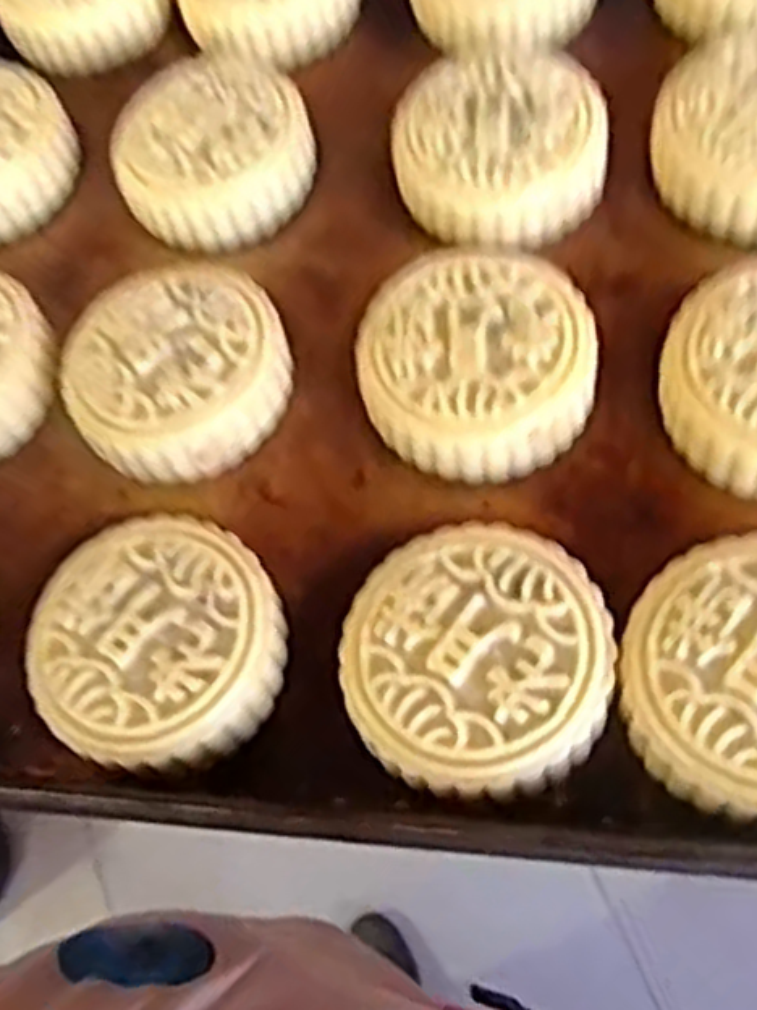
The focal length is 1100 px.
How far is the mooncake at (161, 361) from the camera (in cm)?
36.2
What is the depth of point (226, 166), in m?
0.392
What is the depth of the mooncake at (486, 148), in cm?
38.4
